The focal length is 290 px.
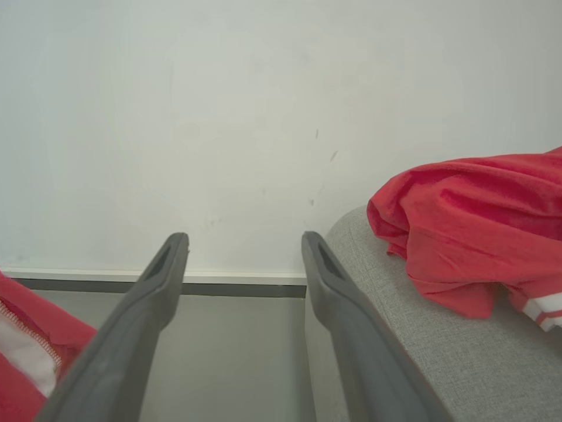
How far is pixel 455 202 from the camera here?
0.726 feet

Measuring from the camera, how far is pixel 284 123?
48.3 cm

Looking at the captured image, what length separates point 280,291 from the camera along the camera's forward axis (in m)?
0.643

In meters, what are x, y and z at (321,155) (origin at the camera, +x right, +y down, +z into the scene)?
(0.069, -0.095, 0.509)

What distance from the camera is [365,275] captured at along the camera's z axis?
0.293 m

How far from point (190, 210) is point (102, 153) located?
7.43 inches

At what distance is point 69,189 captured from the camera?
529mm

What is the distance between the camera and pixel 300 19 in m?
0.419

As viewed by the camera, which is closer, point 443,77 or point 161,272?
point 161,272

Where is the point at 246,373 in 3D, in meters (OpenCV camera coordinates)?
(-0.064, 0.305, 0.504)

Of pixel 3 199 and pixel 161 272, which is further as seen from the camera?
pixel 3 199

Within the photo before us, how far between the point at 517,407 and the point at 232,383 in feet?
1.457

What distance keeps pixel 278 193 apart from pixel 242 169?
8.3 cm

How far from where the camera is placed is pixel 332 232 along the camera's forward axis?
409 mm

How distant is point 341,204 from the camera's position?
0.553m

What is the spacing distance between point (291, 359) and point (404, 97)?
49.8 cm

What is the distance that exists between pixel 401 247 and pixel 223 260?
413 mm

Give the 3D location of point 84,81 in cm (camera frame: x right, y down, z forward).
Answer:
(-32.1, -21.3, 44.5)

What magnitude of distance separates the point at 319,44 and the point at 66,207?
0.563 m

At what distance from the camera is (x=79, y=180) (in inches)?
20.50

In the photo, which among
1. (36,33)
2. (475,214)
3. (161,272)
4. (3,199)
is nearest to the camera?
(161,272)

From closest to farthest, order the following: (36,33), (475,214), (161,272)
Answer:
(161,272), (475,214), (36,33)

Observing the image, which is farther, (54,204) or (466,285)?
(54,204)
